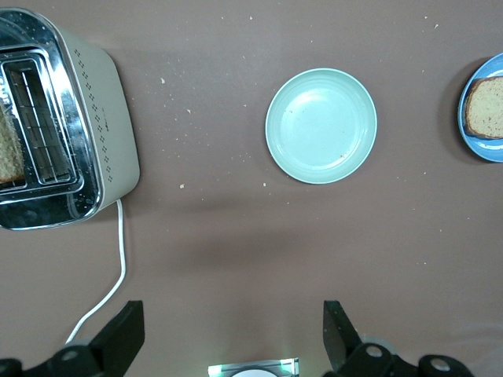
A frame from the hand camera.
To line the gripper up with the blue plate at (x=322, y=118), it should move 0.132 m right and 0.160 m up.
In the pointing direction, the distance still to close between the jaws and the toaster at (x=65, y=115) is 0.195 m.
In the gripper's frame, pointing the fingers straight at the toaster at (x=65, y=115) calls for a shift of 0.207 m left and 0.133 m up.
